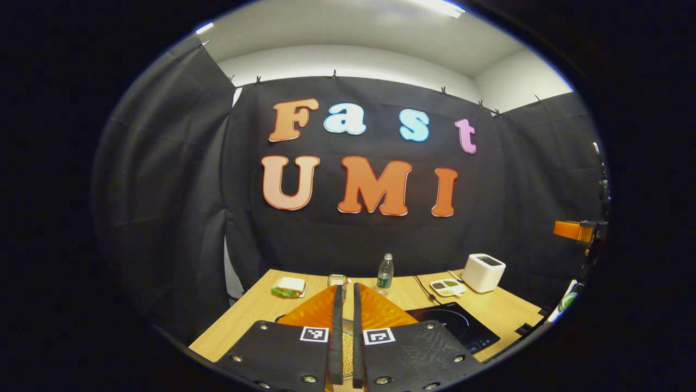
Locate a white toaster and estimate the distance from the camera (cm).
column 484, row 272, 51.3 cm
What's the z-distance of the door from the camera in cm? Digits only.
Not in frame.
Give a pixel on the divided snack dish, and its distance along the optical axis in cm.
column 448, row 286, 60.7 cm
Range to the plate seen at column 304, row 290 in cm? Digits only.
63.1
